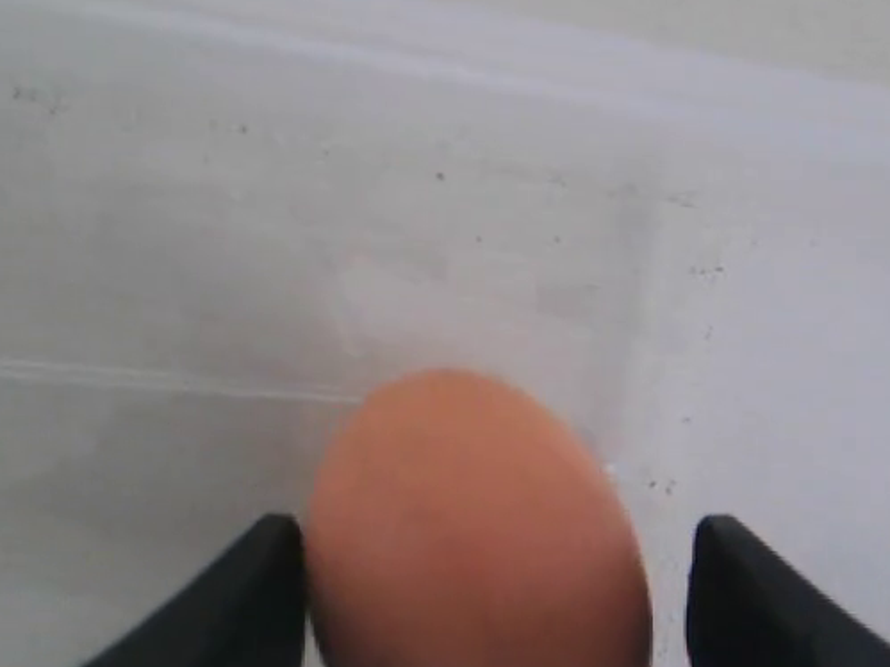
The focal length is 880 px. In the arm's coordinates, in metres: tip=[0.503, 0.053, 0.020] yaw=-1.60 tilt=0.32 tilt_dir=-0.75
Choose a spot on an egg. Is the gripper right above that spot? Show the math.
Egg: pixel (480, 587)
Going straight down, the gripper lands at: (507, 575)
Offset right in the image ≈ -0.008 m
Offset up in the image ≈ 0.008 m
Image right, in the arm's axes = (cos(yaw), sin(yaw)) = (cos(-1.60), sin(-1.60)) = (-0.029, -1.000)
Image up, in the arm's axes = (-sin(yaw), cos(yaw)) = (1.000, -0.029)
Move = offset right × image right + offset up × image up = -0.008 × (-0.029, -1.000) + 0.008 × (1.000, -0.029) = (0.008, 0.008) m
Goal = tip + move = (0.503, 0.053) + (0.008, 0.008) = (0.511, 0.061) m
Length of the move = √(0.008² + 0.008²) = 0.011 m
Lined up (within 0.02 m)? 0.011 < 0.02, so yes
